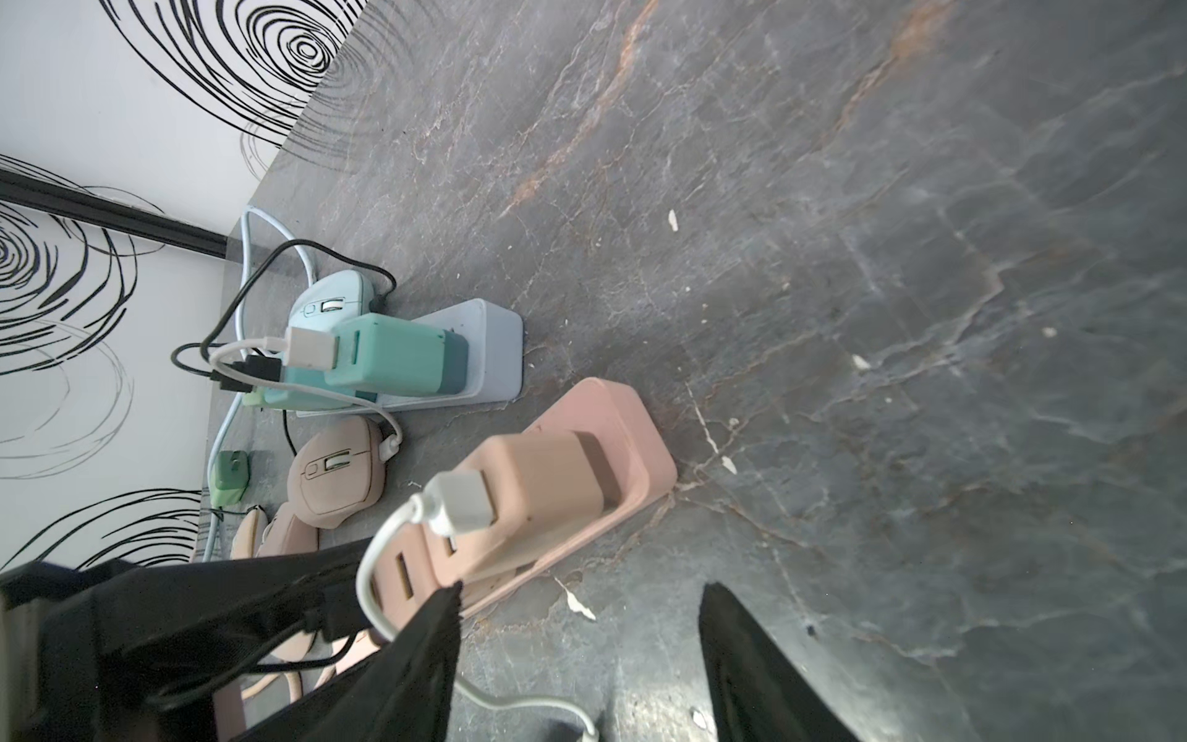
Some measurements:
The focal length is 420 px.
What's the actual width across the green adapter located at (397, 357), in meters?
0.028m.

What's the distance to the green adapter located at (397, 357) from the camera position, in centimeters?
16.5cm.

